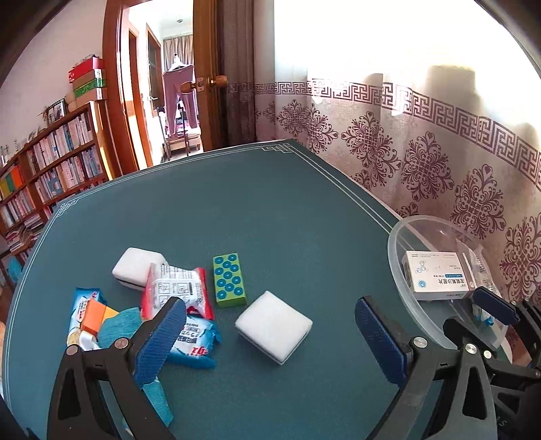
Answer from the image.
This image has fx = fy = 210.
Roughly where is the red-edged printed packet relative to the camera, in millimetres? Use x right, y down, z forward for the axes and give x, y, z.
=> (-102, 42, 178)
